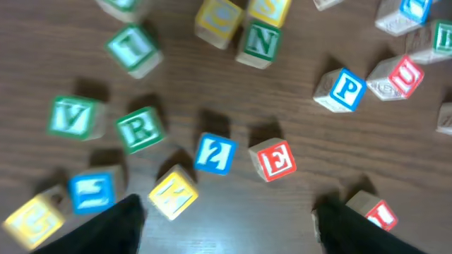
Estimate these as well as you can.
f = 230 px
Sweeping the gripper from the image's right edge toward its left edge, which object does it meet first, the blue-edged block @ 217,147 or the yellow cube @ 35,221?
The blue-edged block
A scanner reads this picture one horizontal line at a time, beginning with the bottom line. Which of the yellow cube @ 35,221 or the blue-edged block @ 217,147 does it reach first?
The yellow cube
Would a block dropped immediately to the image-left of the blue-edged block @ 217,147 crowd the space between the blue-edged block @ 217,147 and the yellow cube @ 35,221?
Yes
